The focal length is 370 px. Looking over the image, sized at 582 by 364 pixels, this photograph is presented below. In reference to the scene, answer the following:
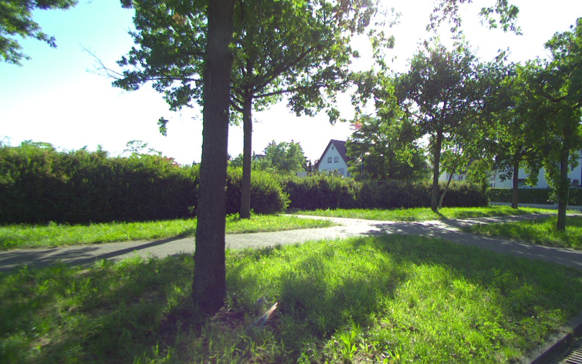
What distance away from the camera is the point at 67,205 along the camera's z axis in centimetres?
1214

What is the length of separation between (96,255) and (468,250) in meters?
7.37

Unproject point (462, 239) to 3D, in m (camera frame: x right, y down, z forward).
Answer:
(4.21, 1.37, 8.92)

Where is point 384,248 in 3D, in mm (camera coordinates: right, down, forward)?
(1962, 1342, 7670)

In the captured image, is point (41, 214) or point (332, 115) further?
point (332, 115)

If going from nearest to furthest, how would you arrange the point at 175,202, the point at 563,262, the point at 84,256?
the point at 84,256, the point at 563,262, the point at 175,202

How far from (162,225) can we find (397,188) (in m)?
23.7

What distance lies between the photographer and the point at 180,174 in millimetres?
14345

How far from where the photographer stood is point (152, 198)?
1367 centimetres

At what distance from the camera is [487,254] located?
7329 mm

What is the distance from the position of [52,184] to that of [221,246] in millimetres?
8364

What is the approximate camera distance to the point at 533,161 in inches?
1001

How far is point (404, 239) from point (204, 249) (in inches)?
180

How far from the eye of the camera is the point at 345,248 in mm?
7491

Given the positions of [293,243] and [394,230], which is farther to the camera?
[394,230]

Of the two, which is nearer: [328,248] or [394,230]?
[328,248]

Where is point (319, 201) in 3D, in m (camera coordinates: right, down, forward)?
(2.04, 1.29, 25.60)

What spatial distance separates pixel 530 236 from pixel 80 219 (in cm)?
1418

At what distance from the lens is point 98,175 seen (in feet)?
43.9

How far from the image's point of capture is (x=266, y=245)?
8.05 m

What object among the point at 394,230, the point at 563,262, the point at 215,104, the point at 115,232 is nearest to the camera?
the point at 215,104

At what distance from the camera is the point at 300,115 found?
12.1 meters

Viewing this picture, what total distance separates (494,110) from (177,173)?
14425mm
